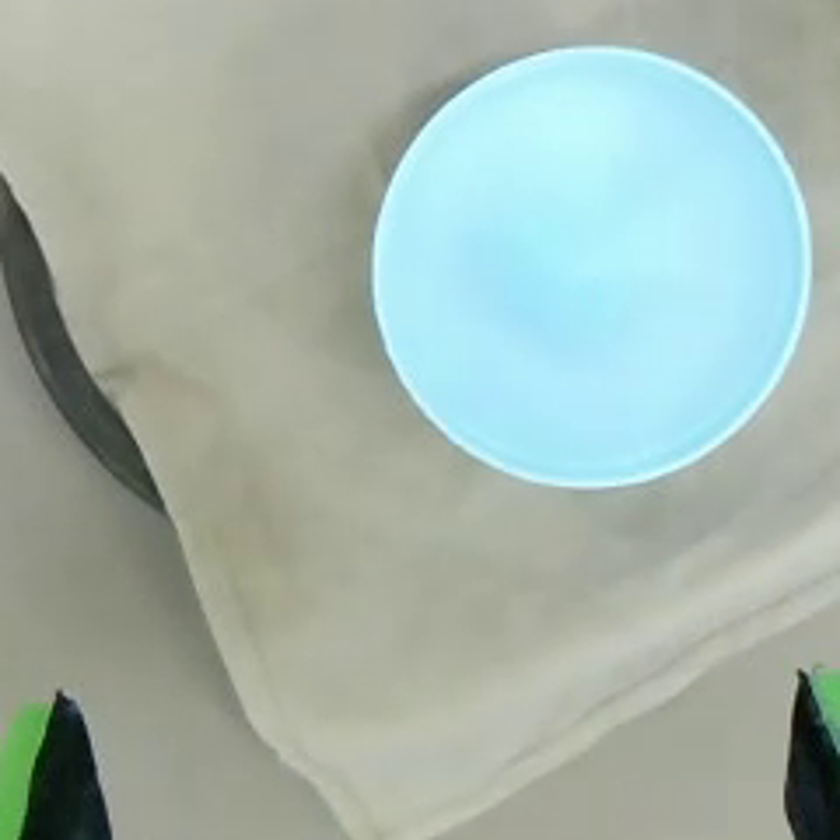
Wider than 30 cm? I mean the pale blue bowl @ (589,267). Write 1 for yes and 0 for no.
0

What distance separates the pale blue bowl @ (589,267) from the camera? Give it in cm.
approx. 36.9 cm

